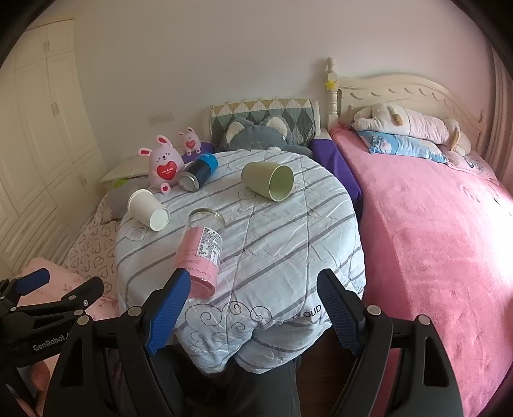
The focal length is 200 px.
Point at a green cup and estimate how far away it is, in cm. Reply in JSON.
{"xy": [259, 178], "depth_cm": 39.9}
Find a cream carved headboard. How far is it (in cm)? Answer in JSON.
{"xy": [353, 90], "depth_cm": 98.0}
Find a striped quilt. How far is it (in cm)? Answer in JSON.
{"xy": [264, 314], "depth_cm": 25.0}
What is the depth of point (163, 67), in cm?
106.3
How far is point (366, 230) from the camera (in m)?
0.635
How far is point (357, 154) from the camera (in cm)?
88.1
